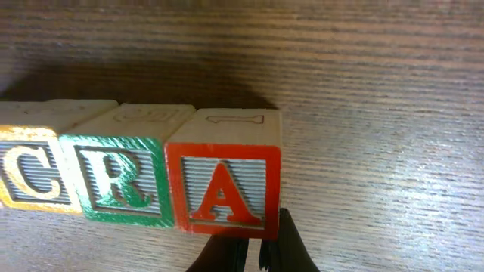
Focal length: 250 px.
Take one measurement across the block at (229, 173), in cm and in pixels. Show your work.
Actual size ≈ 2.9 cm
Endpoints: (169, 173), (279, 173)
Size in the image = 279 - 169 = 110 px
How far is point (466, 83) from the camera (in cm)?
7.5
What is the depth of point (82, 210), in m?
0.074
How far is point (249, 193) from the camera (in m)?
0.063
